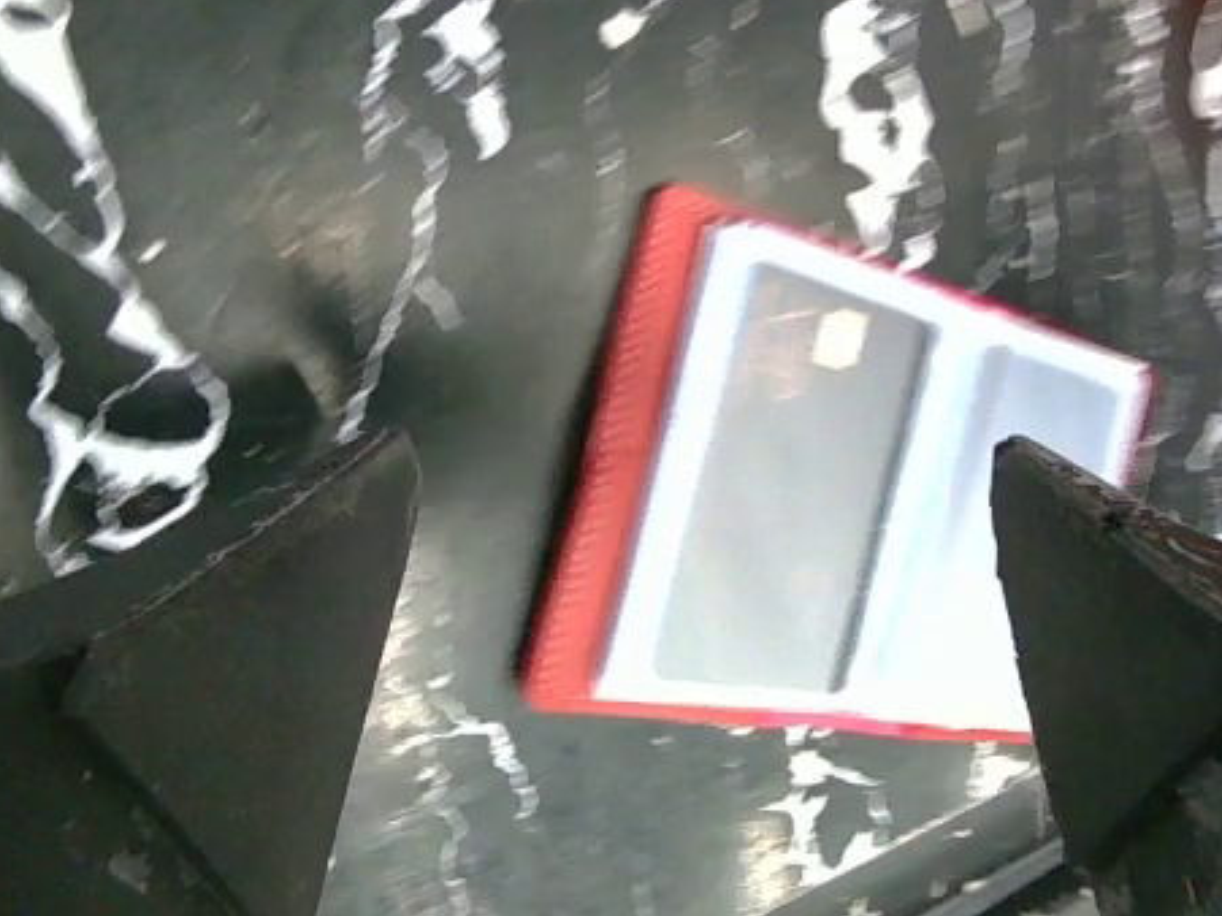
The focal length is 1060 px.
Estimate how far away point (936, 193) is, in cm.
24.7
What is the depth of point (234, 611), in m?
0.10
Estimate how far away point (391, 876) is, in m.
0.19
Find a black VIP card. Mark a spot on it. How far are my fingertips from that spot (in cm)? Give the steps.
Where the fingertips would meet: at (694, 459), depth ≈ 14.9 cm
Black VIP card: at (803, 453), depth ≈ 22.0 cm
Ahead = object depth − fingertip depth = 22.0 − 14.9 = 7.1 cm
Right of the fingertips ≈ 2.2 cm
Down from the fingertips ≈ 0.8 cm
Straight-line distance = √(ahead² + right² + down²) = √(7.1² + 2.2² + 0.8²) = 7.5 cm
